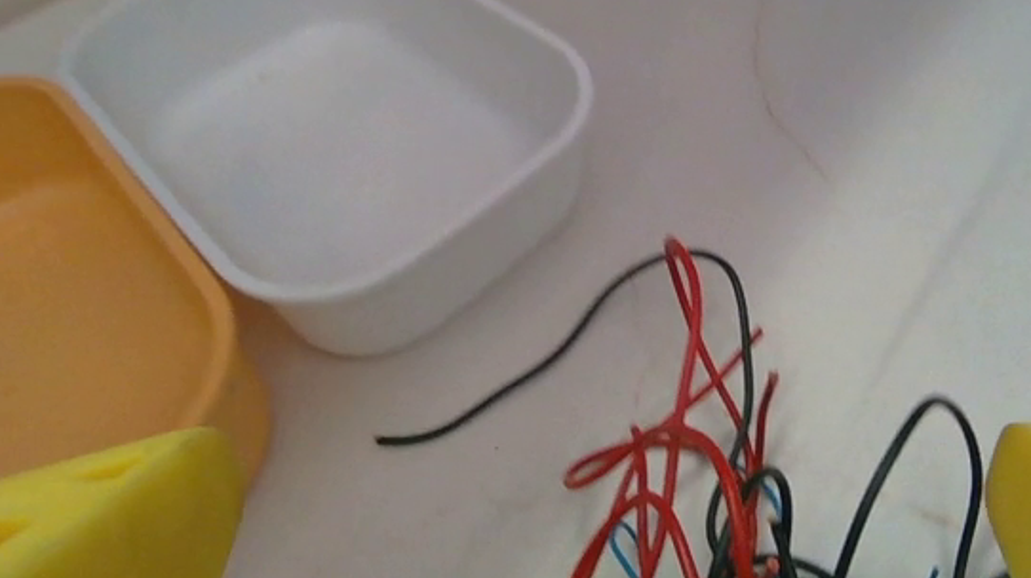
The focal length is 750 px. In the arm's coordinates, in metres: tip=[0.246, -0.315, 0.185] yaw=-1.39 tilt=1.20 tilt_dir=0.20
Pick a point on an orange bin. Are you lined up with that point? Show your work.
Orange bin: at (75, 303)
Going straight down, the gripper lands: below the image
Error right in the image: about -0.241 m
Error up in the image: about 0.148 m
Image right, in the arm's axes = (cos(yaw), sin(yaw)) = (cos(-1.39), sin(-1.39)) = (0.180, -0.984)
Image up, in the arm's axes = (-sin(yaw), cos(yaw)) = (0.984, 0.180)
Move = error right * image right + error up * image up = -0.241 * (0.180, -0.984) + 0.148 * (0.984, 0.180) = (0.102, 0.264) m
Goal = tip + move = (0.246, -0.315) + (0.102, 0.264) = (0.348, -0.051) m
Length of the move = sqrt(0.102^2 + 0.264^2) = 0.283 m
Lined up (within 0.02 m)? 0.283 >= 0.02, so no
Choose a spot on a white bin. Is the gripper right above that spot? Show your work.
White bin: at (350, 132)
Going straight down, the gripper lands: below the image
Error right in the image: about -0.140 m
Error up in the image: about 0.248 m
Image right, in the arm's axes = (cos(yaw), sin(yaw)) = (cos(-1.39), sin(-1.39)) = (0.180, -0.984)
Image up, in the arm's axes = (-sin(yaw), cos(yaw)) = (0.984, 0.180)
Move = error right * image right + error up * image up = -0.140 * (0.180, -0.984) + 0.248 * (0.984, 0.180) = (0.219, 0.182) m
Goal = tip + move = (0.246, -0.315) + (0.219, 0.182) = (0.465, -0.133) m
Length of the move = sqrt(0.219^2 + 0.182^2) = 0.285 m
Lined up (within 0.02 m)? 0.285 >= 0.02, so no
